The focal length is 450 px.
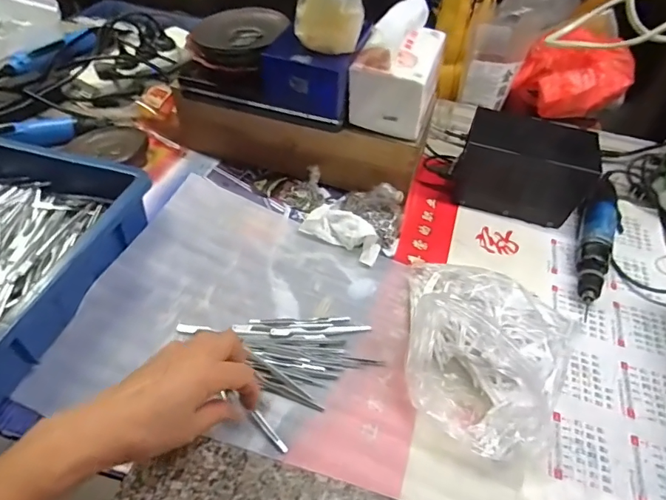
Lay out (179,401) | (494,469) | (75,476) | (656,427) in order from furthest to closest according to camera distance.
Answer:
1. (656,427)
2. (494,469)
3. (179,401)
4. (75,476)

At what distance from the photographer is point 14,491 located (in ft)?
0.861

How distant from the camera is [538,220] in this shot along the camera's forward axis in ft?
1.960

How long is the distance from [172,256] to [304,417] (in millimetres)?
245

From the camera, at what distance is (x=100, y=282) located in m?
0.491

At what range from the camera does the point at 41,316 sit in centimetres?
41.1

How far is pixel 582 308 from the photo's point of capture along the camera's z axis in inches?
19.94

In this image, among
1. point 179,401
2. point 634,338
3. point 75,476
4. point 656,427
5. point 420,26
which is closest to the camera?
point 75,476

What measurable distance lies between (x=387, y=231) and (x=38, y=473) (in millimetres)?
408

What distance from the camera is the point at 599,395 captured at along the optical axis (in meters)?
0.440

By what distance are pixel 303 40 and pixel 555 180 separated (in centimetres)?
35.4

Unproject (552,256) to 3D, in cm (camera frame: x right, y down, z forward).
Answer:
(28.4, 0.8, 56.3)

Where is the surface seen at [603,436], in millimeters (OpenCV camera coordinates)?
(256, 176, 410)

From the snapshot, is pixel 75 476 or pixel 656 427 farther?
pixel 656 427

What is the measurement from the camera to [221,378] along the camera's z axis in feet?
1.108

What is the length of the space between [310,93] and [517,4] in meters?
0.638

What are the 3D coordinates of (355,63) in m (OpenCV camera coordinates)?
(0.026, -0.211, 0.506)

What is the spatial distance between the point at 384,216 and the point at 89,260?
1.097 feet

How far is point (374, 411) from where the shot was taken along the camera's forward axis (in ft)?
1.365

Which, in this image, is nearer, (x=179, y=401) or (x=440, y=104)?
(x=179, y=401)

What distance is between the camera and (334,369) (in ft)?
1.450

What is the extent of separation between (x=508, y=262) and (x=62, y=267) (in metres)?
0.492

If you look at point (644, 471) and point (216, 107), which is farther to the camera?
point (216, 107)
